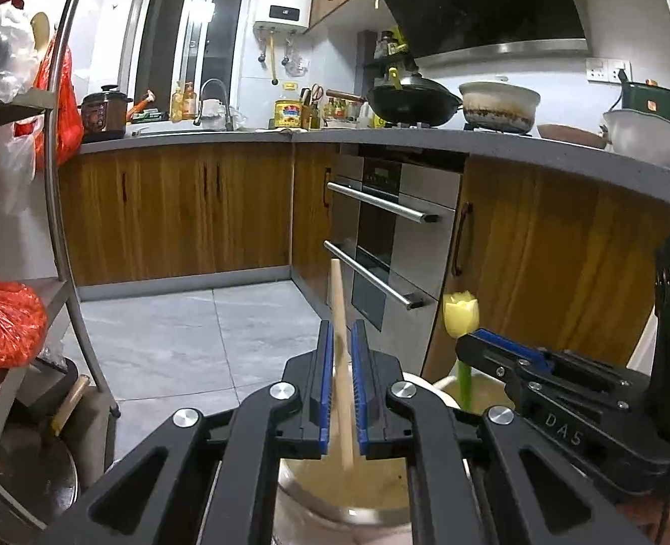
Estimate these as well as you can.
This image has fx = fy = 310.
Q1. How do the surface at (484, 273) and the surface at (301, 13) compare, which is closer to the camera?
1) the surface at (484, 273) 2) the surface at (301, 13)
A1. 1

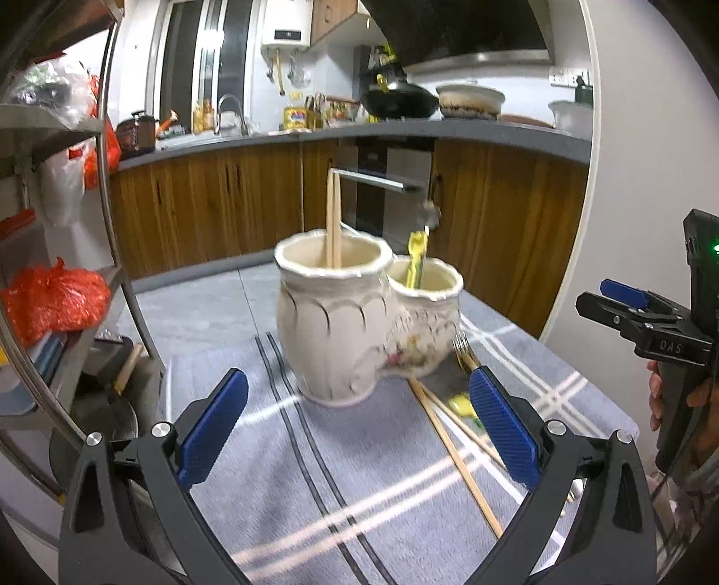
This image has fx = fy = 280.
Q2. How do the surface at (419, 360) and the surface at (344, 171) compare, which is closer to the camera?
1) the surface at (419, 360) 2) the surface at (344, 171)
A2. 1

